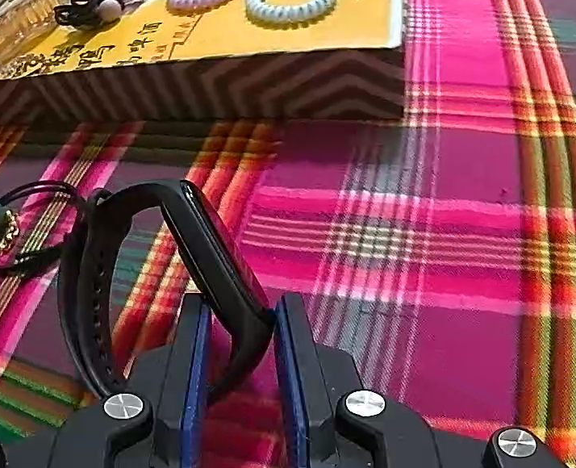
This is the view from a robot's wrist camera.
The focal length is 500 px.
The point at column 164, row 328 vs the point at column 433, row 42: is the first one nearer the camera? Return a boolean.
true
What's the range from the camera to the point at column 348, row 324?
Maybe 0.147 m.
What's the camera depth reading for the point at column 569, row 89?
Its depth is about 0.191 m.
Say which is nearer to the lens: the point at column 347, row 362 or the point at column 250, row 219.
Looks like the point at column 347, row 362.
Find the depth of the point at column 306, row 261.
The depth is 0.163 m.
